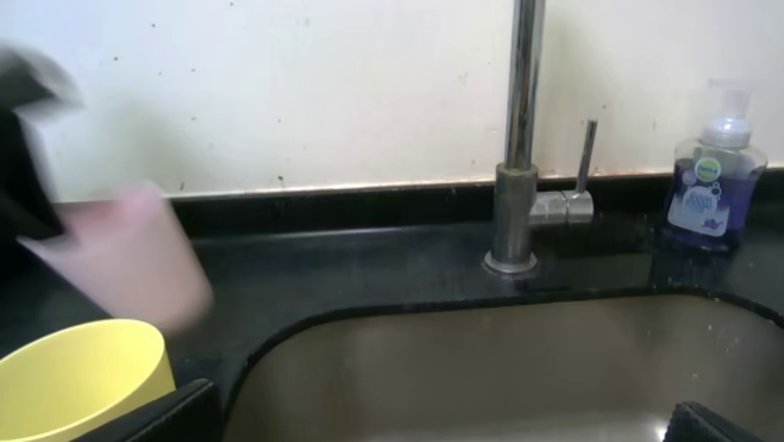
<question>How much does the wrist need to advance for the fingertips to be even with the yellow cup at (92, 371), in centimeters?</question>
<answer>Approximately 10.7 centimeters.</answer>
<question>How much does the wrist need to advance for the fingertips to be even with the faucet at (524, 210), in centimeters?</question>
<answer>Approximately 31.3 centimeters.</answer>
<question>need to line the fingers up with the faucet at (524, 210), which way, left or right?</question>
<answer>The faucet at (524, 210)? right.</answer>
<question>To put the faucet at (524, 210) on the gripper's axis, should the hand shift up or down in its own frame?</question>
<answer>To aim directly at the faucet at (524, 210), the end effector must shift, in its own frame, down.</answer>
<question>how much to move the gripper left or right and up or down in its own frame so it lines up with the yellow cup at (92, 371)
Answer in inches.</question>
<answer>It's 7.3 inches to the left and 3.5 inches down in the gripper's frame.</answer>
